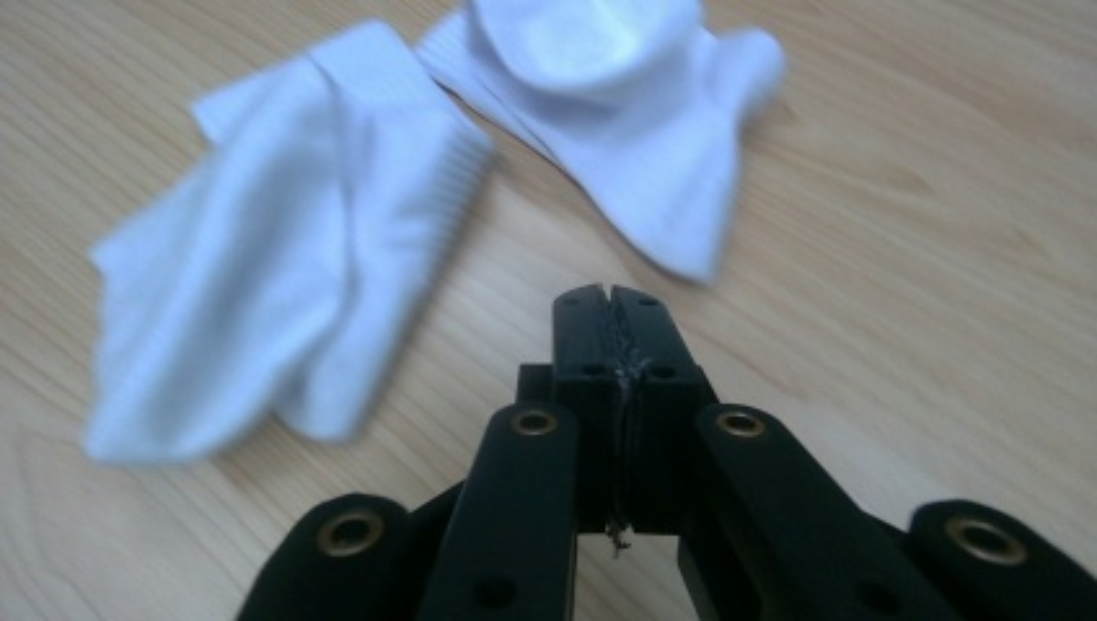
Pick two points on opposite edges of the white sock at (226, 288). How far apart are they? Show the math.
Physical size ≈ 14.1 cm
Opposite edges: (85, 443), (422, 75)
Size in the image = √((422 − 85)² + (443 − 75)²) = 499 px
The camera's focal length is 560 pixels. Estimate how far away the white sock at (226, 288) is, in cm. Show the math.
Distance = focal length × physical size / size in the image = 560 × 14.1 / 499 = 15.8 cm
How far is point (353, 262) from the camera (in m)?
0.160
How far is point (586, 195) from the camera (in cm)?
17.8
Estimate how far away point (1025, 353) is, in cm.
16.3
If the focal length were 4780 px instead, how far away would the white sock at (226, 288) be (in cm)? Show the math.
Distance = focal length × physical size / size in the image = 4780 × 14.1 / 499 = 135.1 cm
